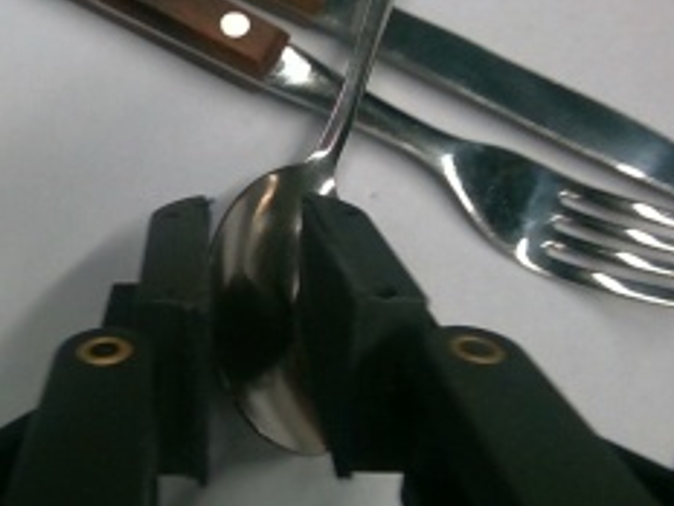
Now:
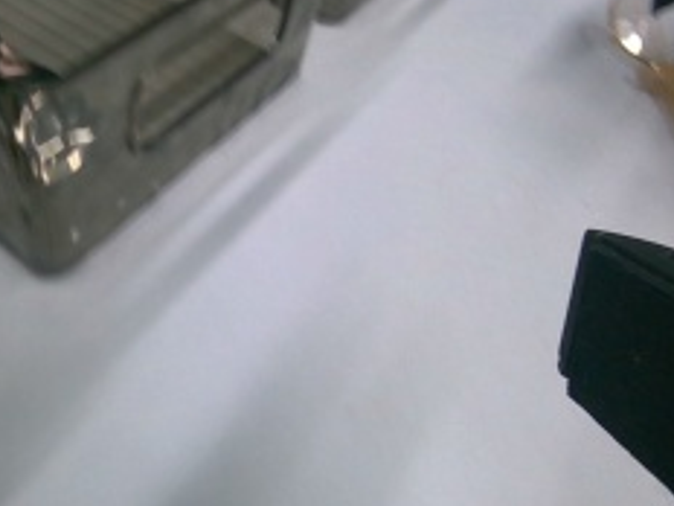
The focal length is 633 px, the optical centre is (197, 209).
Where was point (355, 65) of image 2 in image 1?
out of view
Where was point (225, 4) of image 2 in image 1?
out of view
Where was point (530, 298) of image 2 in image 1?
out of view
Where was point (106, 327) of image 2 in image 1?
out of view
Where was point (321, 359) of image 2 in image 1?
out of view
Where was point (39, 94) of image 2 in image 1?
out of view
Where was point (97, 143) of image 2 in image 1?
out of view
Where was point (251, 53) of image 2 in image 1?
out of view
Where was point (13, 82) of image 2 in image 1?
out of view
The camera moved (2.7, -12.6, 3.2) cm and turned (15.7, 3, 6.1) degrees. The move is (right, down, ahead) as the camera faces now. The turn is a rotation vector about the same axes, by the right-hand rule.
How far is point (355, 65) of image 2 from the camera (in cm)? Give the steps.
Match in image 1: out of view, so can't triangulate
Estimated depth ≈ 28.5 cm
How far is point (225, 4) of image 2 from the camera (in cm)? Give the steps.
Match in image 1: out of view, so can't triangulate
Estimated depth ≈ 18.2 cm
